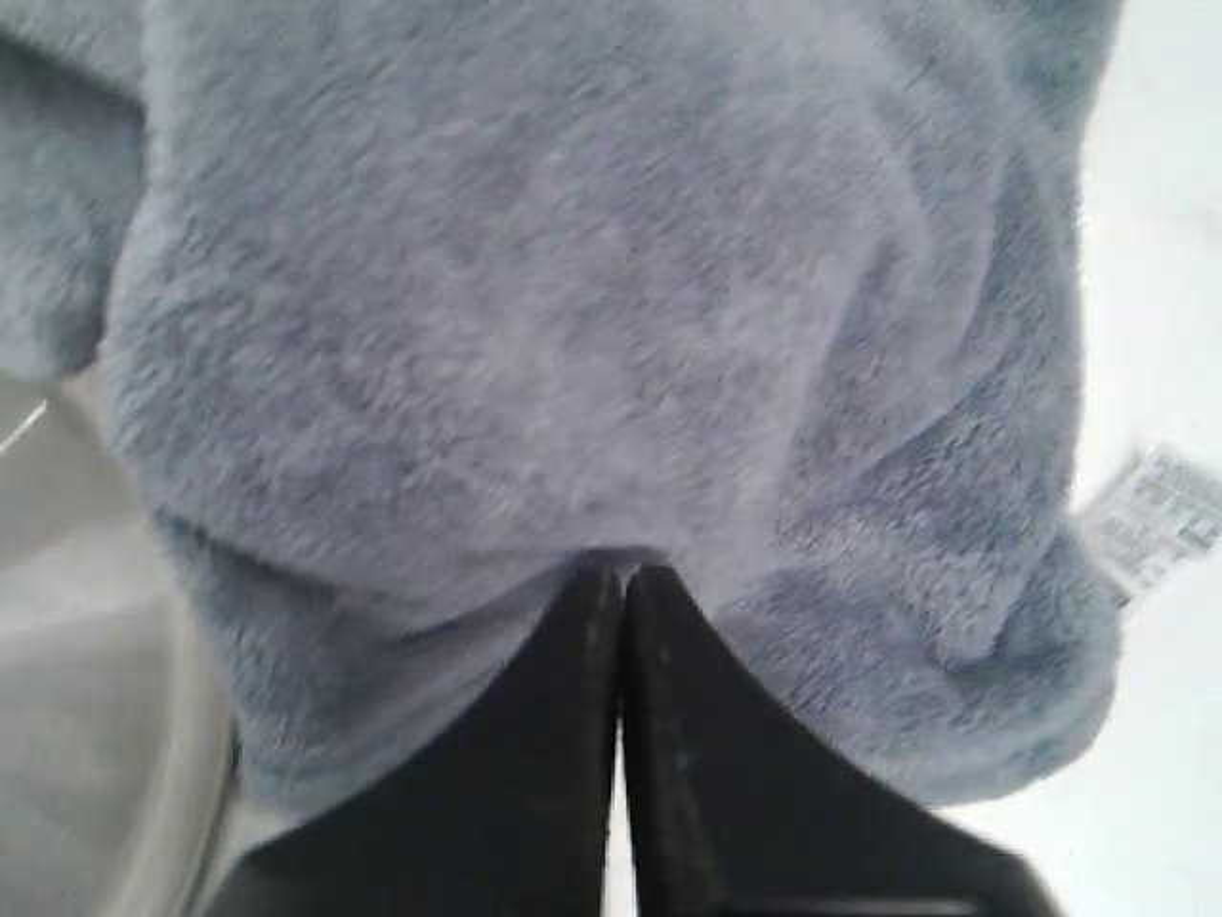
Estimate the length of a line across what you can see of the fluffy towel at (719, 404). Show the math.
Actual size ≈ 19.5 cm
Endpoints: (109, 404), (1077, 404)
Apparent size = 1077 − 109 = 968 px
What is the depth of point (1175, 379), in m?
0.256
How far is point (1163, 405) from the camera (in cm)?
25.6
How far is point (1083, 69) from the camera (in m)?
0.235
